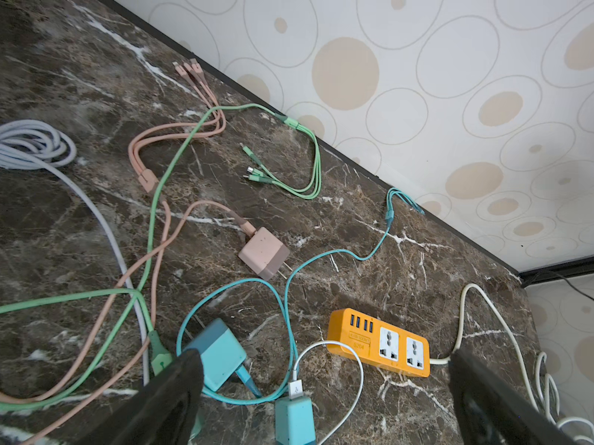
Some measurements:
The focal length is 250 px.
is the blue charger seen at (223, 356) on the gripper's right side

no

how far away is the blue charger seen at (223, 356) from the camera in this shot

approximately 23.0cm

